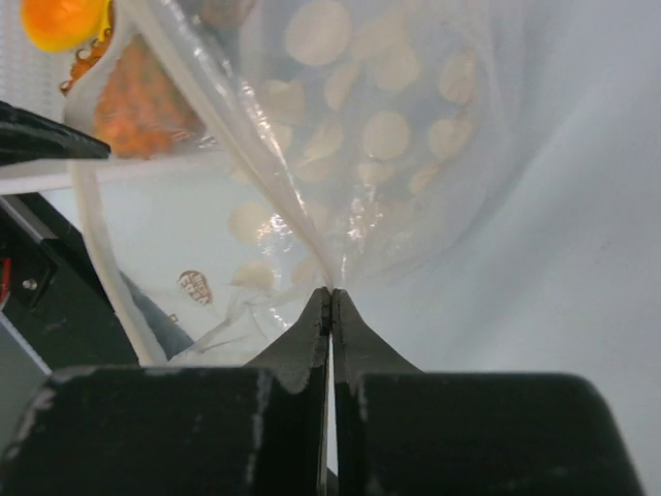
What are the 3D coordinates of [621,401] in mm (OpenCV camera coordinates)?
(209, 114, 288)

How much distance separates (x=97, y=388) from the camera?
33 mm

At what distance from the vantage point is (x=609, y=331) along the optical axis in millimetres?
290

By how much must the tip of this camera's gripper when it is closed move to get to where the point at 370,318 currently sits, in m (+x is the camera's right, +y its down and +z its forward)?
(0.033, 0.047, 0.203)

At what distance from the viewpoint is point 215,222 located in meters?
0.406

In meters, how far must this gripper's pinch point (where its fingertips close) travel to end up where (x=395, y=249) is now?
0.200

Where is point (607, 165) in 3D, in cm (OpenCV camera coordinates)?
(20.0, -5.7, 29.1)

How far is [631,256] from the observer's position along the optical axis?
0.286 metres

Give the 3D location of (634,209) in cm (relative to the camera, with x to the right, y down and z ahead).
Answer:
(21.6, -2.5, 28.6)

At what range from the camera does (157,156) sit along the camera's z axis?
38.9cm

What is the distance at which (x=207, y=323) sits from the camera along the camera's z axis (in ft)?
1.364

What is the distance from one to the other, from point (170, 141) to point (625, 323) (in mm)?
412

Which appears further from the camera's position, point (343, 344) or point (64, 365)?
point (64, 365)

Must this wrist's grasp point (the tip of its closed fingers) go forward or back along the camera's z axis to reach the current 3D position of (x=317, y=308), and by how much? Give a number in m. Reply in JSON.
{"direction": "back", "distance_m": 0.030}

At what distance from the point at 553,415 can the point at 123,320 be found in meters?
0.485

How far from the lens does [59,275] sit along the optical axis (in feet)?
1.560

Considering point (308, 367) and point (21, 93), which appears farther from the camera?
point (21, 93)

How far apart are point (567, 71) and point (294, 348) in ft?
1.048

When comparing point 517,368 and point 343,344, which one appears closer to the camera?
point 343,344

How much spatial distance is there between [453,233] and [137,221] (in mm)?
327

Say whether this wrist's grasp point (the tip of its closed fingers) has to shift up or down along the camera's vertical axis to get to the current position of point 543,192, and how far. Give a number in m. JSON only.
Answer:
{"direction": "up", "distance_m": 0.057}

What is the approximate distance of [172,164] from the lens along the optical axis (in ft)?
1.312

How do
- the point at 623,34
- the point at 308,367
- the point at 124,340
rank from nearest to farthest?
1. the point at 308,367
2. the point at 623,34
3. the point at 124,340

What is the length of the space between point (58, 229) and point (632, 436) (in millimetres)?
608

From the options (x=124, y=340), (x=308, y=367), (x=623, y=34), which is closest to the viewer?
(x=308, y=367)

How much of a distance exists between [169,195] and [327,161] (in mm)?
177

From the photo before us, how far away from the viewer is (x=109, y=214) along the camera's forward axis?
0.446 m
